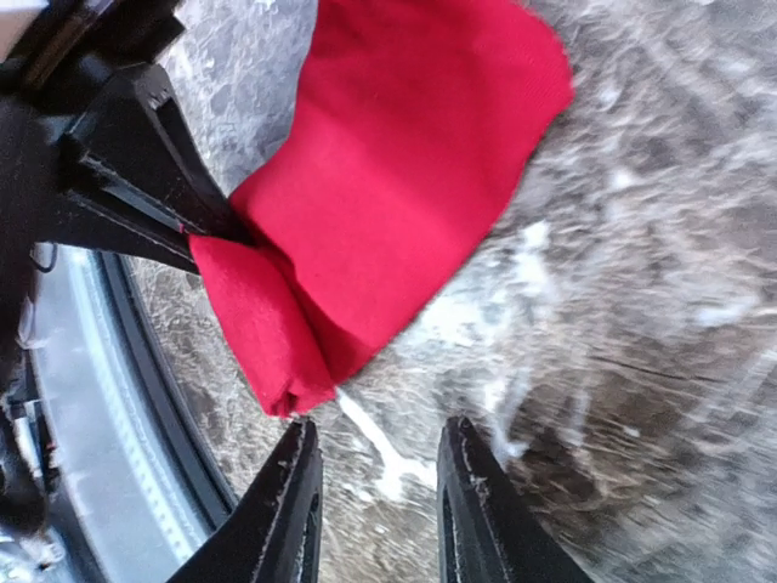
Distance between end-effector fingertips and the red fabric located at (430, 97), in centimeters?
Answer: 8.6 centimeters
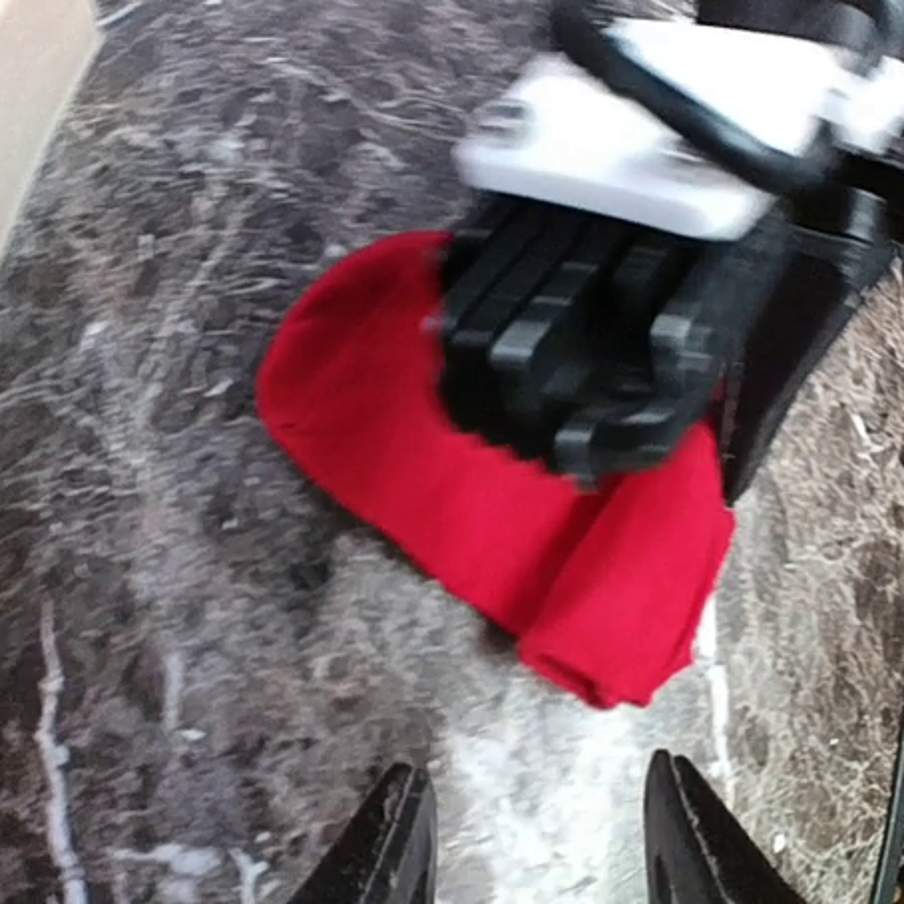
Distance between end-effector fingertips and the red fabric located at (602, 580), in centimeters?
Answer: 6.0 centimeters
